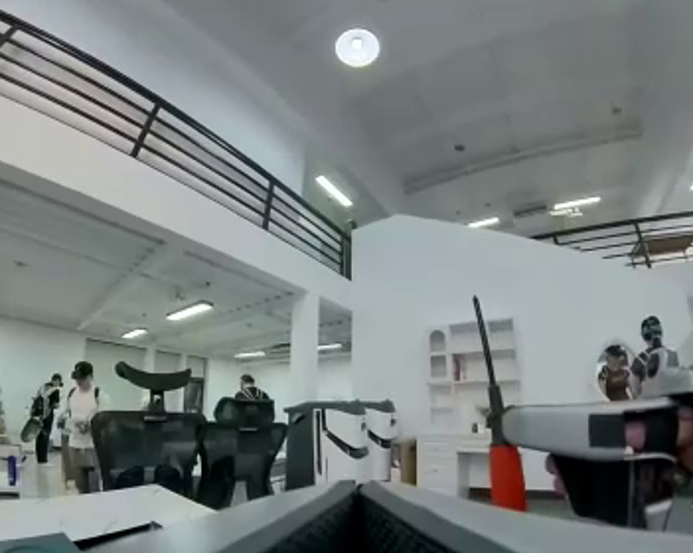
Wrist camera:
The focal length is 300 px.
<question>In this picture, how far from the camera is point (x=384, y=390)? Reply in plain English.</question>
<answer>The camera is 3.36 m from point (x=384, y=390).</answer>
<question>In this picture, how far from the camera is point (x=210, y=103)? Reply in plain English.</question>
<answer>The camera is 3.07 m from point (x=210, y=103).</answer>
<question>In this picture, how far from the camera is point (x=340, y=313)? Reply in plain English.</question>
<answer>The camera is 4.33 m from point (x=340, y=313).</answer>
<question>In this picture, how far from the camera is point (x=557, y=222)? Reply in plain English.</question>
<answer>The camera is 6.80 m from point (x=557, y=222).</answer>
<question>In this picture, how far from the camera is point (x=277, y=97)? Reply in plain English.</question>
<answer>The camera is 3.76 m from point (x=277, y=97).</answer>
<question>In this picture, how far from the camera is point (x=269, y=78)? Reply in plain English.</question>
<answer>The camera is 3.69 m from point (x=269, y=78).</answer>
